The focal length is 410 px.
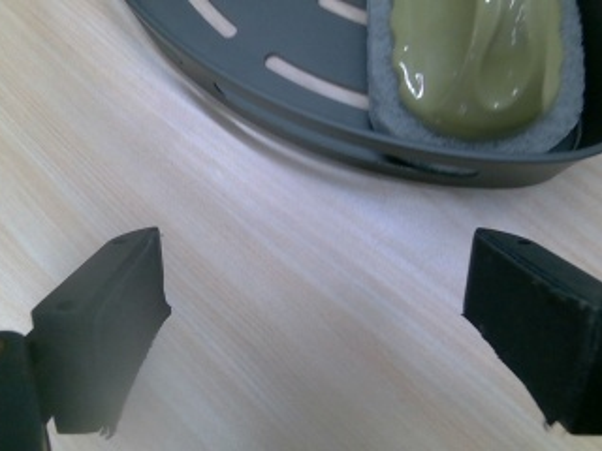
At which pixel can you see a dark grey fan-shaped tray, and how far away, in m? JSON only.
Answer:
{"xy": [277, 44], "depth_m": 0.197}

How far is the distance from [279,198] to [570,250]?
4.94 inches

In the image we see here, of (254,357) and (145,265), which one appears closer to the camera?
(145,265)

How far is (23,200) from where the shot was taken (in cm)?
19.7

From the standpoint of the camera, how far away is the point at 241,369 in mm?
178

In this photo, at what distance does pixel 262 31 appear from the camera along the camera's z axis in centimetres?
19.9

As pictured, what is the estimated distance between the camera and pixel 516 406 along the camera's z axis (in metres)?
0.169

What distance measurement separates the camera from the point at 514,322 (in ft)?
0.270

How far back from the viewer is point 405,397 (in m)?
0.172

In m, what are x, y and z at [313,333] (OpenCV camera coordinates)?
(0.005, 0.047, 0.178)

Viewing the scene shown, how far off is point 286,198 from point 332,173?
0.076ft

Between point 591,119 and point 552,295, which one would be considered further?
point 591,119

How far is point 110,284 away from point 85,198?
0.474 ft

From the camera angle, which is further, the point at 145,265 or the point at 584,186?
the point at 584,186

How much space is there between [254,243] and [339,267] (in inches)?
1.55

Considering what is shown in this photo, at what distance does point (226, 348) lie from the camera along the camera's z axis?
0.590 ft

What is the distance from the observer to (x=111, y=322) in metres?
0.070

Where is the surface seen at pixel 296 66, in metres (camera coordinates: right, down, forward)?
(-0.002, -0.076, 0.195)
